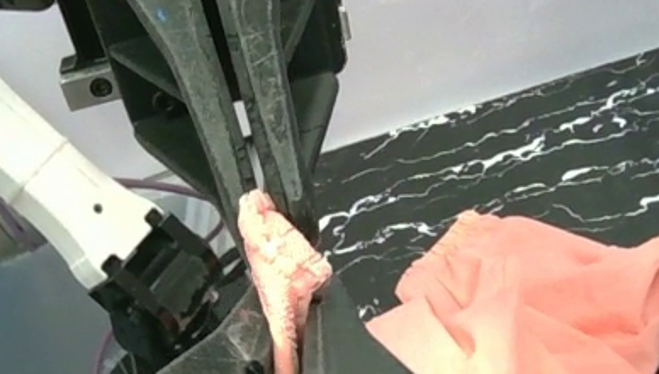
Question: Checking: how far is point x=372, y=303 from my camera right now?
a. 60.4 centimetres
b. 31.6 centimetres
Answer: a

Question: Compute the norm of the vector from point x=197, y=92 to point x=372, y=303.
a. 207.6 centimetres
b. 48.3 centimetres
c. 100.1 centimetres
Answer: b

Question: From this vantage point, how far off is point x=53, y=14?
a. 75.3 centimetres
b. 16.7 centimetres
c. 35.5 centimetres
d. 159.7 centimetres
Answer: a

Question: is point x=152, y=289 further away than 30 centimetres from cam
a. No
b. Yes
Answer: b

